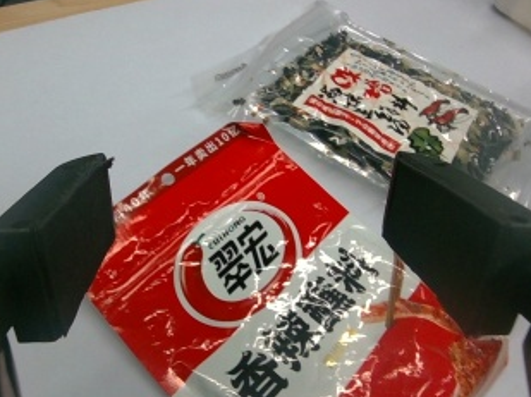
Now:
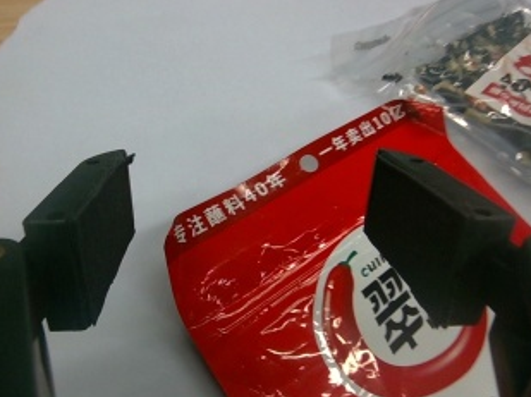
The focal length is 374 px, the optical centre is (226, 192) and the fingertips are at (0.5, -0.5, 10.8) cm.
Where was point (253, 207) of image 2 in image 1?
[130, 215]
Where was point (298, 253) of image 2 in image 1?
[163, 241]
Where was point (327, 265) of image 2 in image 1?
[183, 245]
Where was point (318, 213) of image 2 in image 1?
[176, 212]
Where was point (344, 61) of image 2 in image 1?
[206, 91]
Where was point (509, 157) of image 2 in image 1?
[321, 149]
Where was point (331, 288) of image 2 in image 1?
[186, 260]
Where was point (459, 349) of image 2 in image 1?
[273, 284]
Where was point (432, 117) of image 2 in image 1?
[256, 132]
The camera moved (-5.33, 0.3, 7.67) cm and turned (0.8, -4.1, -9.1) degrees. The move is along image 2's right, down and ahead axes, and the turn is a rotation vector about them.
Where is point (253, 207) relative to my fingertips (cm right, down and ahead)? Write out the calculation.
Same point in image 1: (130, 215)
Lens distortion: small
Without the rotation = (130, 215) rotated by (-0.8, 4.1, 9.1) degrees = (155, 207)
Disparity in x = 155 - 253 = -98 px
Pixels from centre = 155 - 226 = -71 px
Depth = (focal length · move right - pixels from centre · move ahead) / disparity = (374 · (-5.33) - (-71) · 7.67) / (-98) = (-1993.42 - (-544.57)) / (-98) = -1448.85 / (-98) = 14.8 cm
Right of the camera = (x - centre x) · depth / focal length = (253 - 226) · 14.8 / 374 = 1.1 cm
Down from the camera = (y - centre y) · depth / focal length = (207 - 192) · 14.8 / 374 = 0.6 cm
Offset = (right, down, depth) - fingertips = (1.1, 0.6, 14.8) - (0.5, -0.5, 10.8) = (0.6, 1.1, 4.0) cm
Between the fingers? no
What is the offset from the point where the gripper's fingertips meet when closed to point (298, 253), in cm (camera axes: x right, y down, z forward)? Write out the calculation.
Same point in image 1: (163, 241)
Lens distortion: small
Without the rotation = (163, 241) rotated by (-0.8, 4.1, 9.1) degrees = (183, 237)
Disparity in x = 183 - 298 = -115 px
Pixels from centre = 183 - 226 = -43 px
Depth = (focal length · move right - pixels from centre · move ahead) / disparity = (374 · (-5.33) - (-43) · 7.67) / (-115) = (-1993.42 - (-329.81)) / (-115) = -1663.61 / (-115) = 14.5 cm
Right of the camera = (x - centre x) · depth / focal length = (298 - 226) · 14.5 / 374 = 2.8 cm
Down from the camera = (y - centre y) · depth / focal length = (253 - 192) · 14.5 / 374 = 2.4 cm
Offset = (right, down, depth) - fingertips = (2.8, 2.4, 14.5) - (0.5, -0.5, 10.8) = (2.3, 2.9, 3.7) cm
Between the fingers? no
